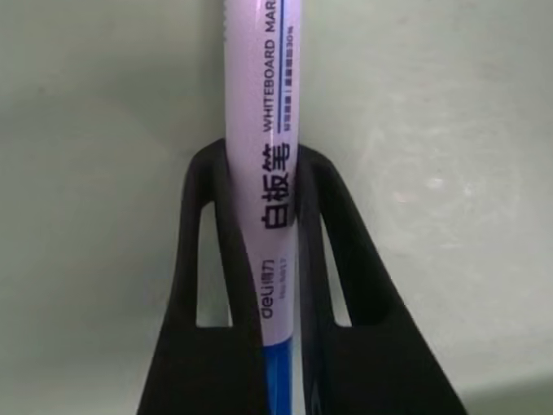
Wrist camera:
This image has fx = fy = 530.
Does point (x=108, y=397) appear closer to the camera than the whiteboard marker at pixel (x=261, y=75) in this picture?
no
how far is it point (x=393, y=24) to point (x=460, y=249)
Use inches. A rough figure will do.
approx. 2 inches
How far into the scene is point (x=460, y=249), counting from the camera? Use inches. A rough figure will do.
approx. 5 inches
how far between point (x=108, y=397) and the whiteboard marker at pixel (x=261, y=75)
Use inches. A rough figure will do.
approx. 4 inches
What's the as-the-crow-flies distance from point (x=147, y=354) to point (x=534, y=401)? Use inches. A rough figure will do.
approx. 4 inches
